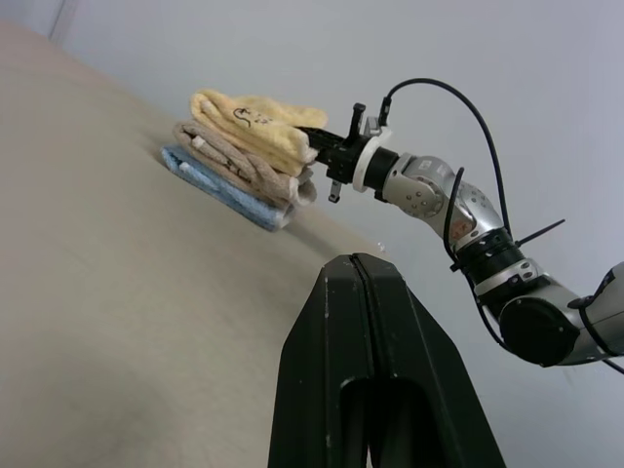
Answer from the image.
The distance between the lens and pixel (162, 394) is 0.185 m.
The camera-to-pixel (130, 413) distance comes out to 0.166 m.
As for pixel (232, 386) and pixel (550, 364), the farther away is pixel (550, 364).
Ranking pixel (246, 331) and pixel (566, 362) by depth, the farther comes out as pixel (566, 362).
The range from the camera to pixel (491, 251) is 0.386 m.
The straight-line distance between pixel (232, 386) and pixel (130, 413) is 0.062 m.
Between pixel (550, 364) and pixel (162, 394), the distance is 0.330 m.
